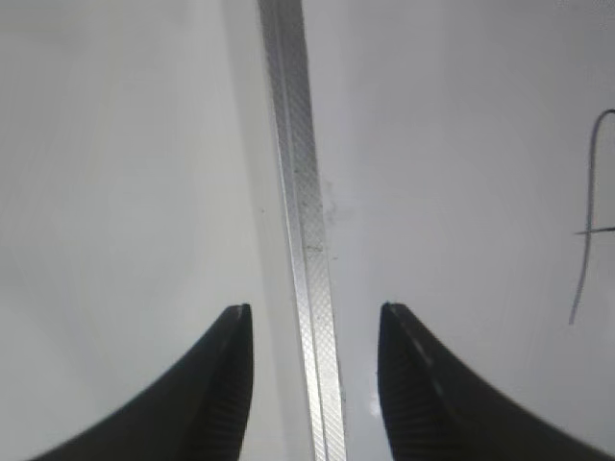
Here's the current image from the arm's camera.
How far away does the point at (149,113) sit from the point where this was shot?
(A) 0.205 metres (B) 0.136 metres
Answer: (A)
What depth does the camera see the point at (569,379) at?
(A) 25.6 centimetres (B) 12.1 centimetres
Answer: (A)
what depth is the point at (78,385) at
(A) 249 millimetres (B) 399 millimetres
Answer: (A)
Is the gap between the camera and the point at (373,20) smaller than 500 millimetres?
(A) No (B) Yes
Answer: (B)
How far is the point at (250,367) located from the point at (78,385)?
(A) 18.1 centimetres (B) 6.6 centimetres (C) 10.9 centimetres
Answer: (A)
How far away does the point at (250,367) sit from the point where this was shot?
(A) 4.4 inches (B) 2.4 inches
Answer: (A)
